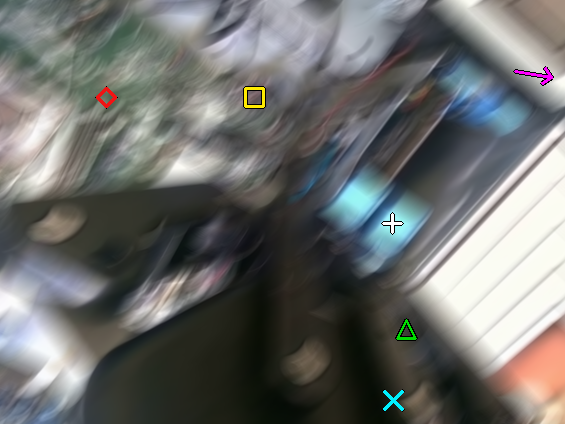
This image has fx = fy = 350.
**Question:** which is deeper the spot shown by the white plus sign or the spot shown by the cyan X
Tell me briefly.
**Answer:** That's the spot shown by the white plus sign.

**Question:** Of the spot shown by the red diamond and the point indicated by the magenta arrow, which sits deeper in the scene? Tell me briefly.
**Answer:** The spot shown by the red diamond is deeper.

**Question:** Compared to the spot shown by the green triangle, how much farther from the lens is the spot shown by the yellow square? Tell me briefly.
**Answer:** Something like 202 mm.

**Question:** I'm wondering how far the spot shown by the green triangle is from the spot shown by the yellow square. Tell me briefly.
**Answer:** About 251 mm.

